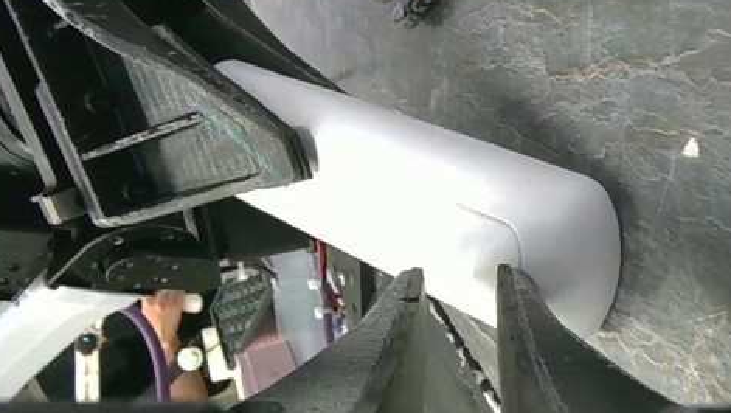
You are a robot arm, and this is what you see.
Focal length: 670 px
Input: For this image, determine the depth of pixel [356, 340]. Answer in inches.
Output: Estimated at 4.0 in.
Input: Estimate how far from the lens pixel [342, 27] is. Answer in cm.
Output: Pixel [342, 27] sits about 33.7 cm away.
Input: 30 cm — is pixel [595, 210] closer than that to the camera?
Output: yes
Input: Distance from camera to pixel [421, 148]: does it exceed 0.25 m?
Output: no
